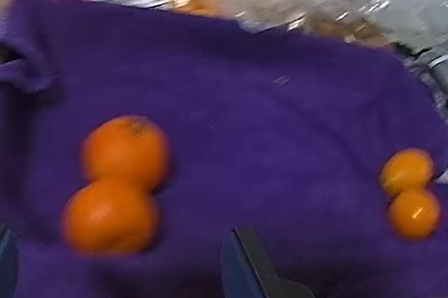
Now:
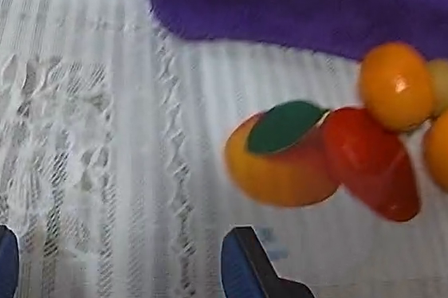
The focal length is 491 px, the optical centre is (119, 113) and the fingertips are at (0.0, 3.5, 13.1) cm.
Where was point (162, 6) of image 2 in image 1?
out of view
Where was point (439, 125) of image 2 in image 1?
out of view
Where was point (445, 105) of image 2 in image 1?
out of view
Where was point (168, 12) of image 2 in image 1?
out of view
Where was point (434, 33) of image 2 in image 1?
[180, 295]
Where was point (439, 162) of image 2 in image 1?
out of view
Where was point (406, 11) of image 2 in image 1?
[145, 283]
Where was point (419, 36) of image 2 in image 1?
out of view
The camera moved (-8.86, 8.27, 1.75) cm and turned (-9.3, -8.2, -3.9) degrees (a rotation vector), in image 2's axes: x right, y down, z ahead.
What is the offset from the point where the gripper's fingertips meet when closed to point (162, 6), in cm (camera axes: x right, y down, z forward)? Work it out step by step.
Same point in image 1: out of view, so can't triangulate
Depth ~ 19.0 cm
Right of the camera = (x - centre x) * depth / focal length = (162 - 119) * 19.0 / 491 = 1.7 cm
Down from the camera = (y - centre y) * depth / focal length = (6 - 113) * 19.0 / 491 = -4.1 cm
Offset = (right, down, depth) - fingertips = (1.7, -4.1, 19.0) - (0.0, 3.5, 13.1) = (1.7, -7.6, 5.9) cm
Between the fingers? no
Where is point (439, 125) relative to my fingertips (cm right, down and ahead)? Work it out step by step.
Same point in image 1: out of view, so can't triangulate
Depth ~ 16.1 cm
Right of the camera ~ 12.4 cm
Down from the camera ~ 0.5 cm
Offset = (right, down, depth) - fingertips = (12.4, 0.5, 16.1) - (0.0, 3.5, 13.1) = (12.4, -3.0, 3.0) cm
Between the fingers? no
